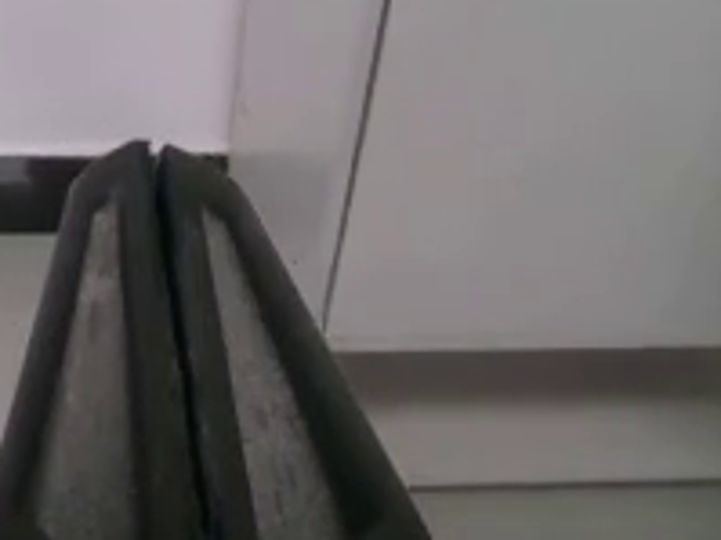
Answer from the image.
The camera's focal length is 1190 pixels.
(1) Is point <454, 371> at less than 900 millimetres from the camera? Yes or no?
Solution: Yes.
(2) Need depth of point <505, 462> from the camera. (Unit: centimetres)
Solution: 69.8 centimetres.
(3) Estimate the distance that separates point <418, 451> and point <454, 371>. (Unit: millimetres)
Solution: 50 millimetres.
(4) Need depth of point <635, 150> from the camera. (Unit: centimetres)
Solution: 54.5 centimetres.
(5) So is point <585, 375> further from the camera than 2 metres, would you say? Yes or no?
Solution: No.
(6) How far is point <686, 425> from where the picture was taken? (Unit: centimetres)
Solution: 74.5 centimetres.
